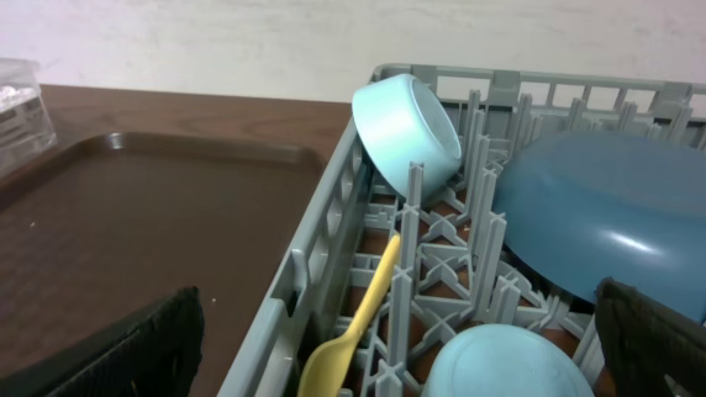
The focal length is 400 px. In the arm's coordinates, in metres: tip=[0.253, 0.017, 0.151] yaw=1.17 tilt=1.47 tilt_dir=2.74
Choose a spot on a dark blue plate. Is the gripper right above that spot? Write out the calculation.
Dark blue plate: pixel (632, 210)
Where the gripper would land: below the image
Error right in the image ≈ 0.142 m
Error up in the image ≈ 0.126 m
Image right, in the arm's axes = (cos(yaw), sin(yaw)) = (cos(1.17), sin(1.17)) = (0.390, 0.921)
Image up, in the arm's axes = (-sin(yaw), cos(yaw)) = (-0.921, 0.390)
Move = error right × image right + error up × image up = 0.142 × (0.390, 0.921) + 0.126 × (-0.921, 0.390) = (-0.061, 0.180) m
Target = tip + move = (0.253, 0.017) + (-0.061, 0.180) = (0.192, 0.197) m
Length of the move = √((-0.061)² + 0.180²) = 0.190 m
Lined up (within 0.02 m)? 0.190 ≥ 0.02, so no
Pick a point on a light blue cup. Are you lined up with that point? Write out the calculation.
Light blue cup: pixel (498, 360)
Where the gripper would land: below the image
Error right in the image ≈ 0.039 m
Error up in the image ≈ 0.025 m
Image right, in the arm's axes = (cos(yaw), sin(yaw)) = (cos(1.17), sin(1.17)) = (0.390, 0.921)
Image up, in the arm's axes = (-sin(yaw), cos(yaw)) = (-0.921, 0.390)
Move = error right × image right + error up × image up = 0.039 × (0.390, 0.921) + 0.025 × (-0.921, 0.390) = (-0.008, 0.046) m
Target = tip + move = (0.253, 0.017) + (-0.008, 0.046) = (0.245, 0.063) m
Length of the move = √((-0.008)² + 0.046²) = 0.047 m
Lined up (within 0.02 m)? 0.047 ≥ 0.02, so no
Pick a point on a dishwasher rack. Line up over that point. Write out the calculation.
Dishwasher rack: pixel (457, 260)
Where the gripper would land: below the image
Error right in the image ≈ 0.053 m
Error up in the image ≈ 0.172 m
Image right, in the arm's axes = (cos(yaw), sin(yaw)) = (cos(1.17), sin(1.17)) = (0.390, 0.921)
Image up, in the arm's axes = (-sin(yaw), cos(yaw)) = (-0.921, 0.390)
Move = error right × image right + error up × image up = 0.053 × (0.390, 0.921) + 0.172 × (-0.921, 0.390) = (-0.138, 0.116) m
Target = tip + move = (0.253, 0.017) + (-0.138, 0.116) = (0.115, 0.133) m
Length of the move = √((-0.138)² + 0.116²) = 0.180 m
Lined up before moving (within 0.02 m)? 0.180 ≥ 0.02, so no
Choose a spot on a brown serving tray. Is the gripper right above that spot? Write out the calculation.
Brown serving tray: pixel (146, 213)
Where the gripper would land: below the image
Error right in the image ≈ -0.230 m
Error up in the image ≈ 0.238 m
Image right, in the arm's axes = (cos(yaw), sin(yaw)) = (cos(1.17), sin(1.17)) = (0.390, 0.921)
Image up, in the arm's axes = (-sin(yaw), cos(yaw)) = (-0.921, 0.390)
Move = error right × image right + error up × image up = -0.230 × (0.390, 0.921) + 0.238 × (-0.921, 0.390) = (-0.309, -0.119) m
Target = tip + move = (0.253, 0.017) + (-0.309, -0.119) = (-0.056, -0.102) m
Length of the move = √((-0.309)² + (-0.119)²) = 0.331 m
Lined up (within 0.02 m)? 0.331 ≥ 0.02, so no
